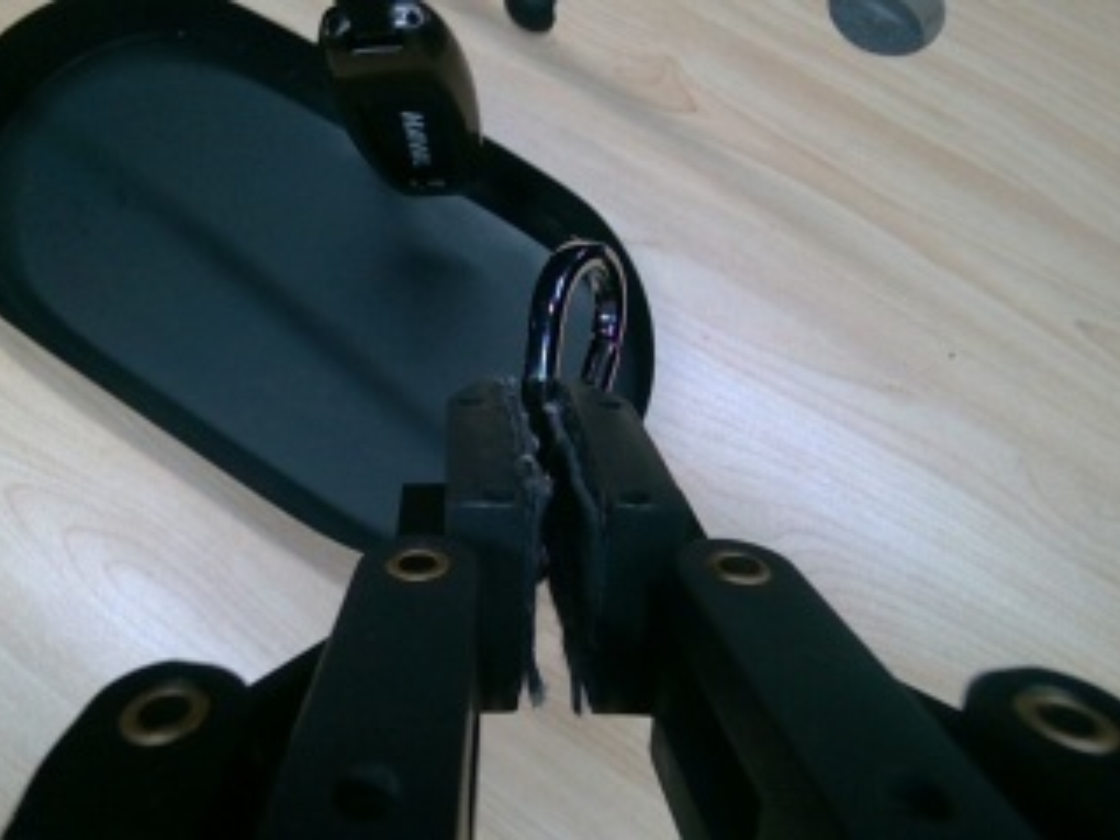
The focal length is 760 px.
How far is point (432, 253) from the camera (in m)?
0.304
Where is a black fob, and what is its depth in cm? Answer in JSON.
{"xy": [407, 96], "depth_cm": 19.8}
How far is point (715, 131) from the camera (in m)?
0.315
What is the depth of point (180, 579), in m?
0.283
